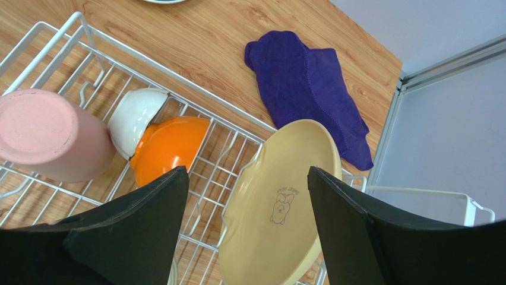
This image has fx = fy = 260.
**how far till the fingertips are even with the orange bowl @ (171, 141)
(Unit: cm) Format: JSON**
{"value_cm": 8.0}

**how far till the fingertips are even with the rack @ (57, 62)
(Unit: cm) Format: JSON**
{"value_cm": 15.2}

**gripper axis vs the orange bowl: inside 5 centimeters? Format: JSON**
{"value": false}

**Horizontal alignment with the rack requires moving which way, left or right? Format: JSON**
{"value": "left"}

